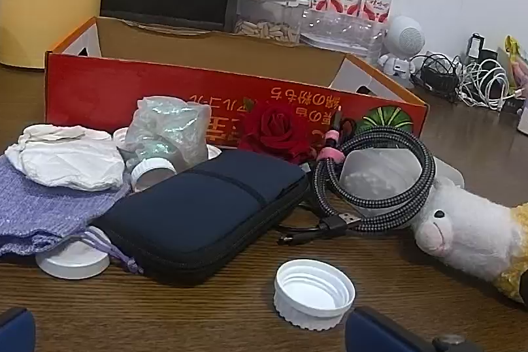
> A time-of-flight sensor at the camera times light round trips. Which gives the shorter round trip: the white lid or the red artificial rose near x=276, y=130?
The white lid
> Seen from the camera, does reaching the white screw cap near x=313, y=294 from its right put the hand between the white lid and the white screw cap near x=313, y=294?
No
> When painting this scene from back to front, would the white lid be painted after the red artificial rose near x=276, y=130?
Yes
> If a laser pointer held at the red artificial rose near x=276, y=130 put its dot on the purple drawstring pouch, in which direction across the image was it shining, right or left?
Left
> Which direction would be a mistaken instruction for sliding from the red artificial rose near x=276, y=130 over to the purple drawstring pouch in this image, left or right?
Right
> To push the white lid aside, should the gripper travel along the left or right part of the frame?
Left
